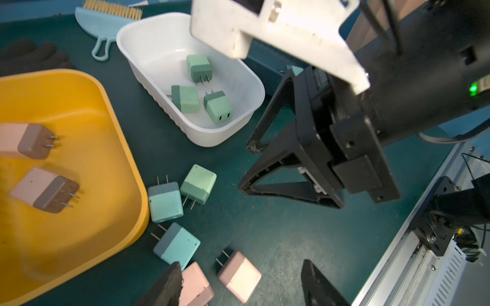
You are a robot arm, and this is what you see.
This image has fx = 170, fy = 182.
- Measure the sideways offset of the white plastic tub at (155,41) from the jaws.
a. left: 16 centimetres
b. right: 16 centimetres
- a
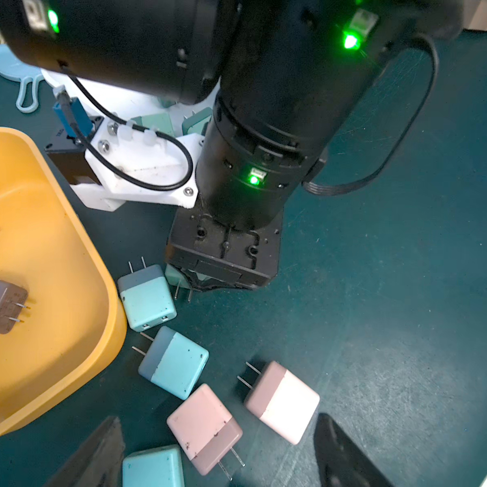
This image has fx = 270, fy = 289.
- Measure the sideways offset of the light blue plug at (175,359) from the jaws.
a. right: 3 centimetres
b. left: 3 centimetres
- b
